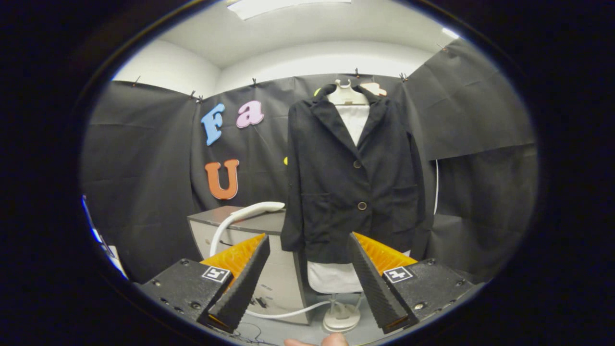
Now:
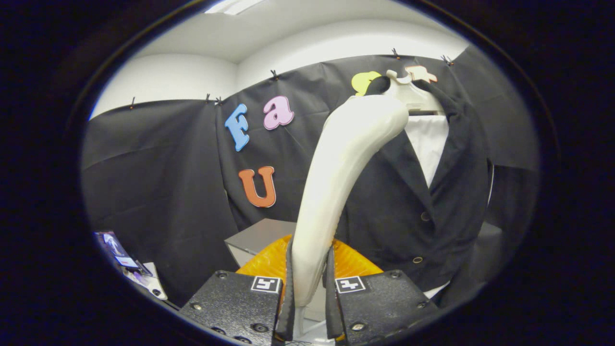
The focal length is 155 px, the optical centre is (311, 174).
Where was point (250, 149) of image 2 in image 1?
[220, 144]
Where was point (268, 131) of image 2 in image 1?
[239, 129]
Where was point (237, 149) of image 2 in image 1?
[208, 143]
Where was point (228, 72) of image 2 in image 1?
[213, 76]
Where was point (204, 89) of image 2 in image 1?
[192, 86]
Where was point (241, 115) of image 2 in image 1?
[218, 113]
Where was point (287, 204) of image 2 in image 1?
[246, 196]
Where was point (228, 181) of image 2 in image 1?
[194, 173]
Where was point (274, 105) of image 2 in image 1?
[248, 108]
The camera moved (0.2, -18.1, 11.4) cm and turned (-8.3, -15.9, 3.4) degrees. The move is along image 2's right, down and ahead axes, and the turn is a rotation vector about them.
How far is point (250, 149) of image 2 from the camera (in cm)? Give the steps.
In image 1: (220, 144)
Lens distortion: too large to triangulate
Estimated depth ≈ 95.4 cm
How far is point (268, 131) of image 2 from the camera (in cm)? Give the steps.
In image 1: (239, 129)
Lens distortion: too large to triangulate
Estimated depth ≈ 88.5 cm
